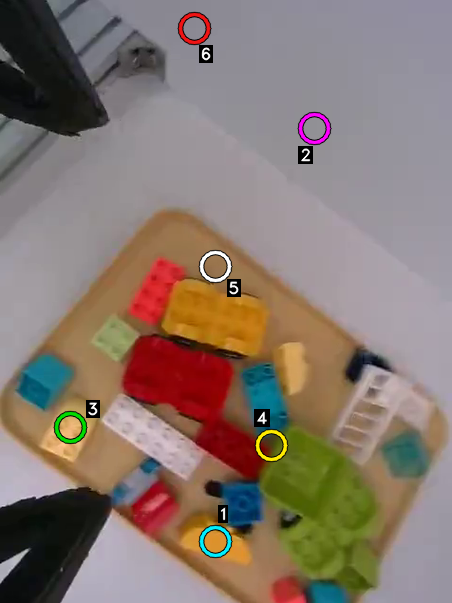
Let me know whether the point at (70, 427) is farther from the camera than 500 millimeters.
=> No.
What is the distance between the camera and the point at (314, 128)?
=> 354 millimeters.
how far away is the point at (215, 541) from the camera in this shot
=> 310 millimeters.
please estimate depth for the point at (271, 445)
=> 355 millimeters.
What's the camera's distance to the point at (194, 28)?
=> 347 millimeters.
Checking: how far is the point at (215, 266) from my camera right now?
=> 392 millimeters.
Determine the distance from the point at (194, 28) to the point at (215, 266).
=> 223 millimeters.
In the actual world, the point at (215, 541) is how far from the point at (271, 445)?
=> 96 millimeters.
